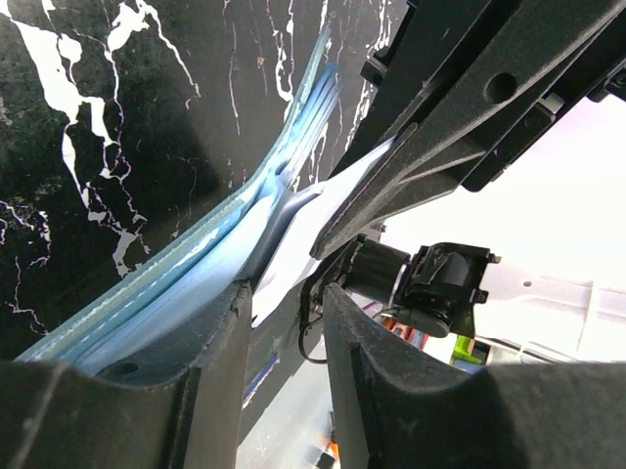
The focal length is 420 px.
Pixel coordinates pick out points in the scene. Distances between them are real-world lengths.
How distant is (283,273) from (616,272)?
666mm

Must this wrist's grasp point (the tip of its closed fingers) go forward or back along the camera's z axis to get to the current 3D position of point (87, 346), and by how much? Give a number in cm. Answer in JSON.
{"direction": "back", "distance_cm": 2.5}

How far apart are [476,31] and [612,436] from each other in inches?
5.26

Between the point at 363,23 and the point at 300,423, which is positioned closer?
the point at 363,23

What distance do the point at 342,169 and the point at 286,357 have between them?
0.297m

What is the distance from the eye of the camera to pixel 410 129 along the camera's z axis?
0.142 meters

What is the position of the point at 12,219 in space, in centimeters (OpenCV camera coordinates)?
(-9.6, -0.5, 12.8)

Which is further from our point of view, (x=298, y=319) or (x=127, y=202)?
(x=298, y=319)

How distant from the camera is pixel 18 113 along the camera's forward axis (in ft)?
0.394

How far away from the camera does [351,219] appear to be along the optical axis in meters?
0.150

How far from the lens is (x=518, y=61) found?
0.127 m

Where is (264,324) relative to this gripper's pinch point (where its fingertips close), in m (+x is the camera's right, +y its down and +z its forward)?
(-0.030, 0.055, 0.196)

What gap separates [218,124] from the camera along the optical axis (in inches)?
8.11

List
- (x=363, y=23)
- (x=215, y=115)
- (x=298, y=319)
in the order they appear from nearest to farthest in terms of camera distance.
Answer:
(x=215, y=115), (x=363, y=23), (x=298, y=319)

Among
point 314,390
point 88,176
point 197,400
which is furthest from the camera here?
point 314,390

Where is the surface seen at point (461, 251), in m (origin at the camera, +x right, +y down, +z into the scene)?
(0.147, 0.017, 0.428)

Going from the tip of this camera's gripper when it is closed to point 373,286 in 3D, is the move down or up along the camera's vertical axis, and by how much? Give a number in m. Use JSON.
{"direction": "down", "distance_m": 0.035}

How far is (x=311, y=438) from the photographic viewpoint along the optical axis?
0.637 meters

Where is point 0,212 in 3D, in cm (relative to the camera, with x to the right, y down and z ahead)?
(-9.6, -0.7, 12.4)

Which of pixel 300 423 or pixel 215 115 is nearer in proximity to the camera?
pixel 215 115

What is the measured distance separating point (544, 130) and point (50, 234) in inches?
7.26

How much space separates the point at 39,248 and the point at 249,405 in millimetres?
268

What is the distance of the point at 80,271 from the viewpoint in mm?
159

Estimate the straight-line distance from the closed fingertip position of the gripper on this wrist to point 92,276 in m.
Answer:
0.080

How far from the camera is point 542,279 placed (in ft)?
1.251

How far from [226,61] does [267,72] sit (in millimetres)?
37

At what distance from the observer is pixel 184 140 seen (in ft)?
0.615
